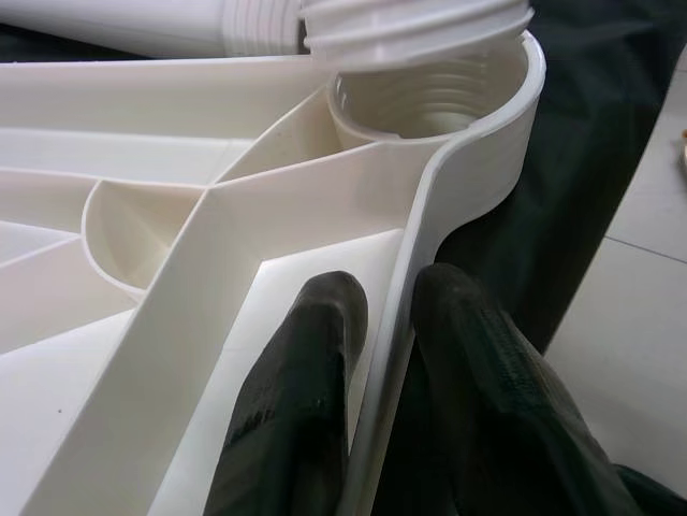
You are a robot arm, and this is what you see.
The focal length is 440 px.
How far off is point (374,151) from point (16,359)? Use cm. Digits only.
13.6
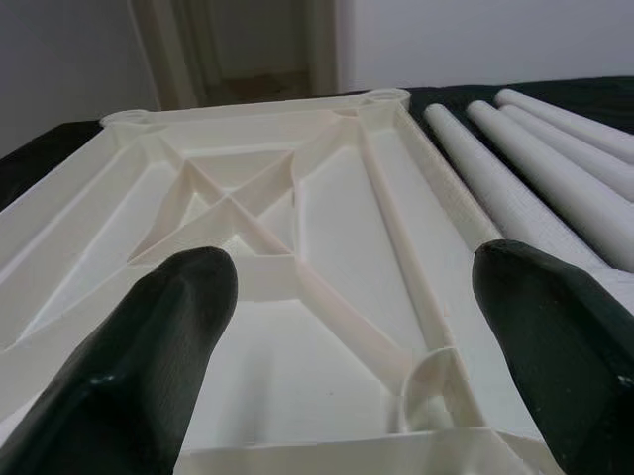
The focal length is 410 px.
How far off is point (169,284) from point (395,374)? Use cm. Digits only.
11.0
